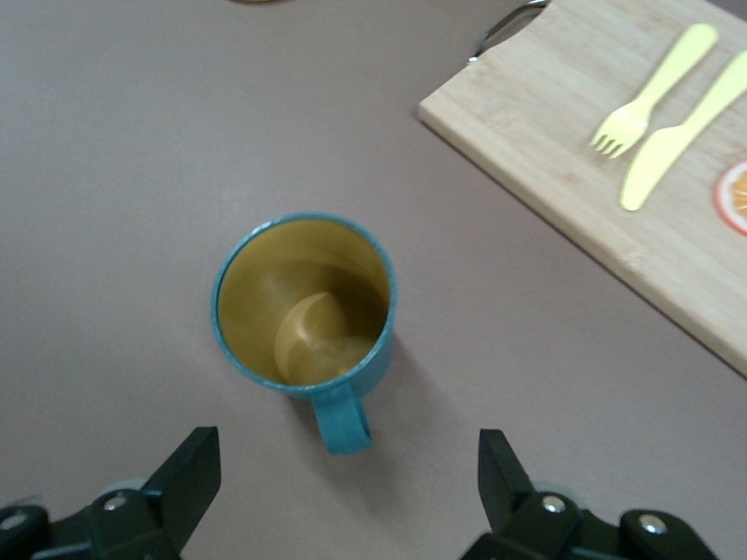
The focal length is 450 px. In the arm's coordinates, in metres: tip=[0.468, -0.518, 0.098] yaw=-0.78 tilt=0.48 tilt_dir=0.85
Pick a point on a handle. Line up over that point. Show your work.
Handle: at (339, 407)
Where the gripper would land: (366, 461)
Error right in the image: about -0.006 m
Error up in the image: about 0.021 m
Image right, in the arm's axes = (cos(yaw), sin(yaw)) = (cos(-0.78), sin(-0.78)) = (0.711, -0.703)
Image up, in the arm's axes = (-sin(yaw), cos(yaw)) = (0.703, 0.711)
Move = error right * image right + error up * image up = -0.006 * (0.711, -0.703) + 0.021 * (0.703, 0.711) = (0.010, 0.019) m
Goal = tip + move = (0.468, -0.518) + (0.010, 0.019) = (0.478, -0.499) m
Distance to move = sqrt(0.010^2 + 0.019^2) = 0.021 m
Lined up to begin with (within 0.02 m)? 0.021 >= 0.02, so no
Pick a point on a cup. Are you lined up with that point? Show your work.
Cup: at (305, 292)
Where the gripper would land: (366, 461)
Error right in the image: about -0.038 m
Error up in the image: about 0.102 m
Image right, in the arm's axes = (cos(yaw), sin(yaw)) = (cos(-0.78), sin(-0.78)) = (0.711, -0.703)
Image up, in the arm's axes = (-sin(yaw), cos(yaw)) = (0.703, 0.711)
Move = error right * image right + error up * image up = -0.038 * (0.711, -0.703) + 0.102 * (0.703, 0.711) = (0.045, 0.099) m
Goal = tip + move = (0.468, -0.518) + (0.045, 0.099) = (0.513, -0.419) m
Distance to move = sqrt(0.045^2 + 0.099^2) = 0.109 m
Lined up (within 0.02 m)? 0.109 >= 0.02, so no
